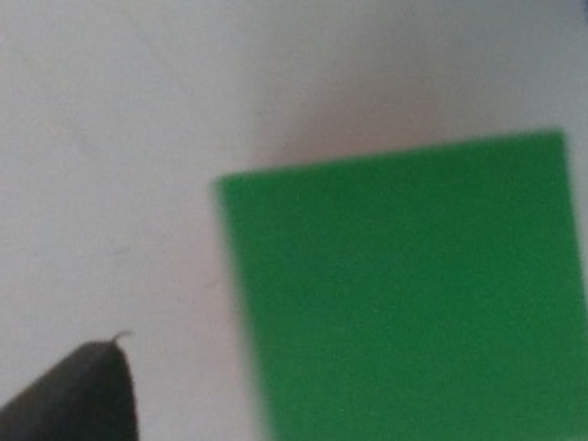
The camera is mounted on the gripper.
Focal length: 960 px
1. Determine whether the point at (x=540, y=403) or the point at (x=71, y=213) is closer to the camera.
the point at (x=540, y=403)
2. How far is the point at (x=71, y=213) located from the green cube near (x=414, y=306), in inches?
around 4.5 inches
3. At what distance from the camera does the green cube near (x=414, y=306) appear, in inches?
around 5.6 inches
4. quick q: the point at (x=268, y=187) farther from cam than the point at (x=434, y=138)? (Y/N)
N
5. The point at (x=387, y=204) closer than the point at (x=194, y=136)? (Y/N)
Y
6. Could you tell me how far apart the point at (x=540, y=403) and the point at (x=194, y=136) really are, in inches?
around 4.5 inches
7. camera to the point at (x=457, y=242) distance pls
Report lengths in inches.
around 5.6 inches
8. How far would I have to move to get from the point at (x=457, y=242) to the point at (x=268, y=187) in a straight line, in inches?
around 1.1 inches
